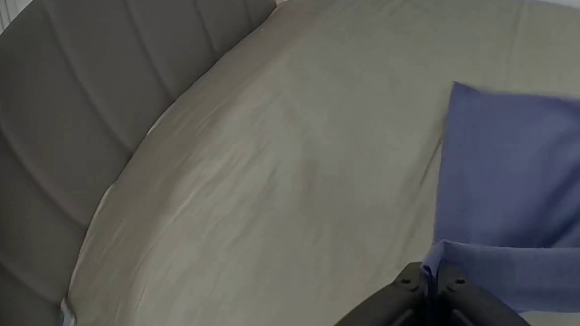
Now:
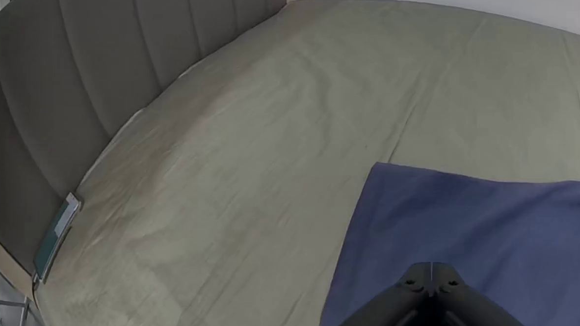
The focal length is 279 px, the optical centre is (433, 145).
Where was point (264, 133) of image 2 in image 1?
[234, 256]
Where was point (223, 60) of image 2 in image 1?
[191, 106]
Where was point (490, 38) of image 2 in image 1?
[539, 39]
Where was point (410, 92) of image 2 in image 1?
[444, 162]
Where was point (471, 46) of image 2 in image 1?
[518, 56]
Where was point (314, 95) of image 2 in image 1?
[298, 178]
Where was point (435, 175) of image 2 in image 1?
out of view
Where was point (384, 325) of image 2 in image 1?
on the gripper
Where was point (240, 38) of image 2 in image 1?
[215, 66]
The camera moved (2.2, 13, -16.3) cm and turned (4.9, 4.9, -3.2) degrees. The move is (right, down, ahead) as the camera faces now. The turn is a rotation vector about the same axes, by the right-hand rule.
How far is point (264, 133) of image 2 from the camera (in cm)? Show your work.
Same point in image 1: (234, 256)
Lens distortion: too large to triangulate
Estimated depth ≈ 34.8 cm
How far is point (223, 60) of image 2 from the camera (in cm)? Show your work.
Same point in image 1: (191, 106)
Lens distortion: too large to triangulate
Estimated depth ≈ 50.4 cm
